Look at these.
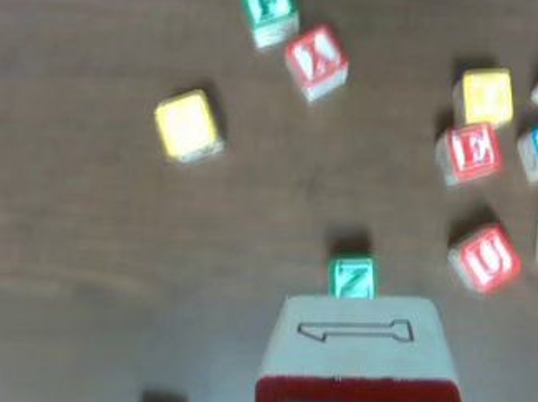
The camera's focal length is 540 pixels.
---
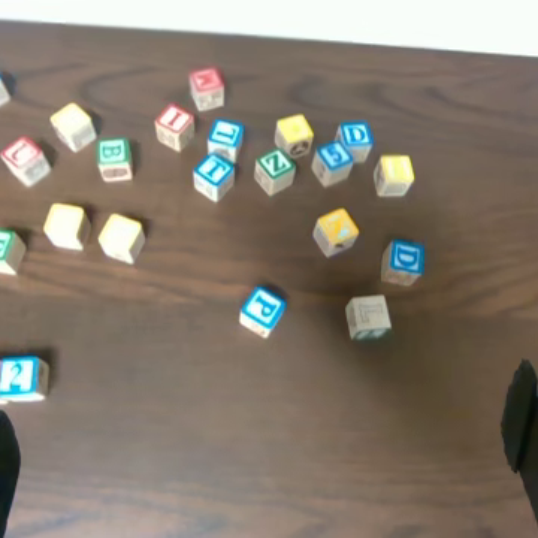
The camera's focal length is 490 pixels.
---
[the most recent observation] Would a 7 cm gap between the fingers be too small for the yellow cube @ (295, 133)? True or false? false
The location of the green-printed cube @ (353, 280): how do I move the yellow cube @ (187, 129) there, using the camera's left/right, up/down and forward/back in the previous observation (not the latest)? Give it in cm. 10.1 cm right; 9.2 cm down; 0.3 cm forward
